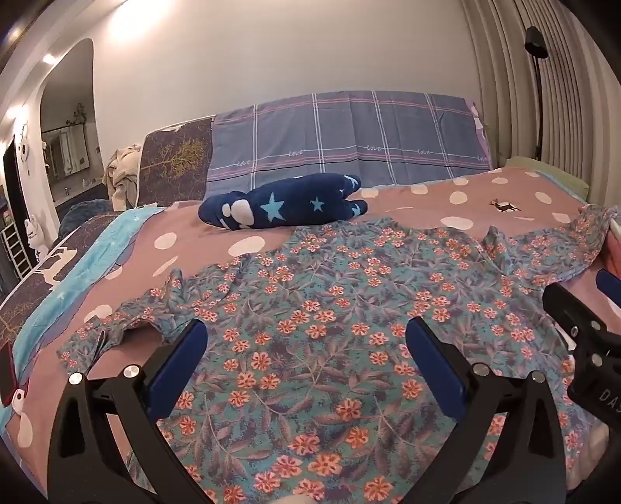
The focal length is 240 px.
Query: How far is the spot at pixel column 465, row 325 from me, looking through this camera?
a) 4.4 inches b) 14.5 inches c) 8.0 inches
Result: c
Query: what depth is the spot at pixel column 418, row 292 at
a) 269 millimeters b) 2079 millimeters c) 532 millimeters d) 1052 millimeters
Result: a
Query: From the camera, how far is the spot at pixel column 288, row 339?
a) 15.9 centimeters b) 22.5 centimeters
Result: b
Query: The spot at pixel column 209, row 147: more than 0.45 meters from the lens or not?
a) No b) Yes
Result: b
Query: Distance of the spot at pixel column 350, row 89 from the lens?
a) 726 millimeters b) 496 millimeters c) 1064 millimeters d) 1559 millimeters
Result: c
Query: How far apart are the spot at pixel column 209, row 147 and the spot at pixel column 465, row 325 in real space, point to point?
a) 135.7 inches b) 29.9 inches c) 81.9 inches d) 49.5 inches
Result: d
